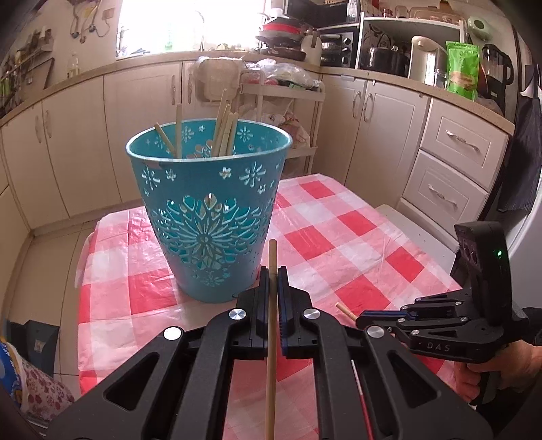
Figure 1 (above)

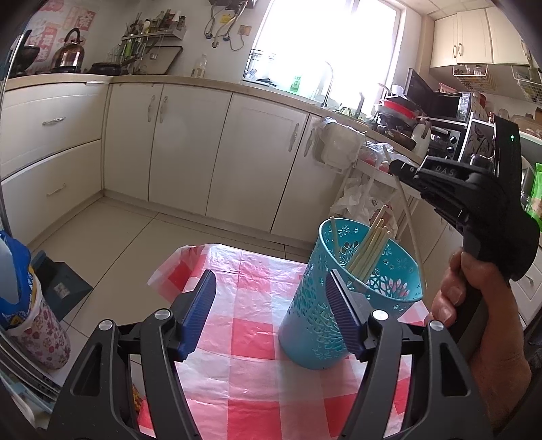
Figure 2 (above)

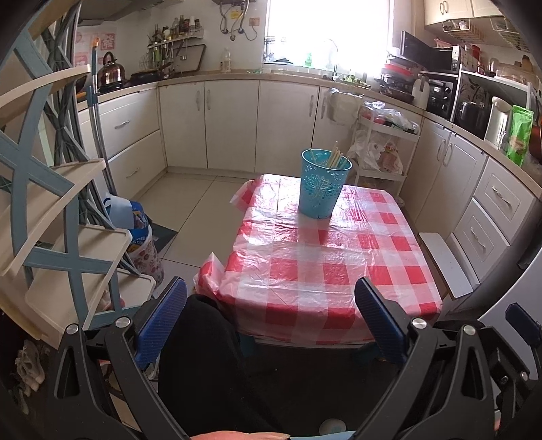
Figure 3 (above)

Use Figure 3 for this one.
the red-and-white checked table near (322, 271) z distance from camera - 0.42 m
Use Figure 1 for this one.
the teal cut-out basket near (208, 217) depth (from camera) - 0.13 m
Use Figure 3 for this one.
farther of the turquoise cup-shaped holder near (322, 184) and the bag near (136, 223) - the bag
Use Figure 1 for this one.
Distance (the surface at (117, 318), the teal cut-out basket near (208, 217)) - 0.17 m
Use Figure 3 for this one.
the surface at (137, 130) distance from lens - 1.08 m
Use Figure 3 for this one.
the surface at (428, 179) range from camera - 1.00 m
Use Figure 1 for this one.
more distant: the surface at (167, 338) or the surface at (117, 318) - the surface at (117, 318)
